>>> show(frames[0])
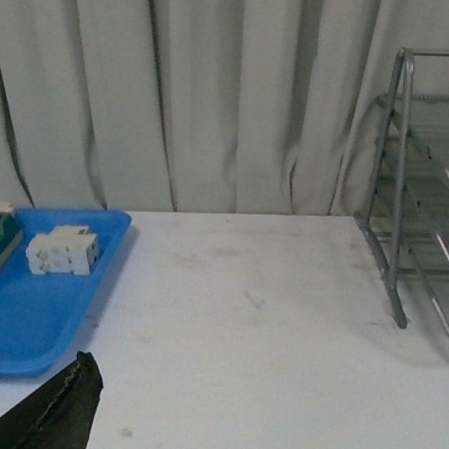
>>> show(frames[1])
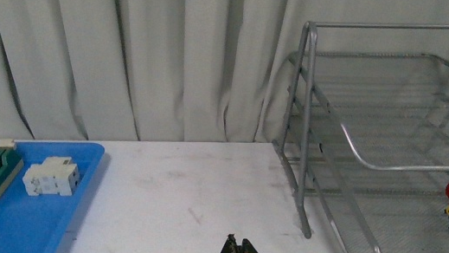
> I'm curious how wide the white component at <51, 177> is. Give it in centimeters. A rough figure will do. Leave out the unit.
8
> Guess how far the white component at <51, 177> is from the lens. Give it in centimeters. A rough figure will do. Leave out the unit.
54
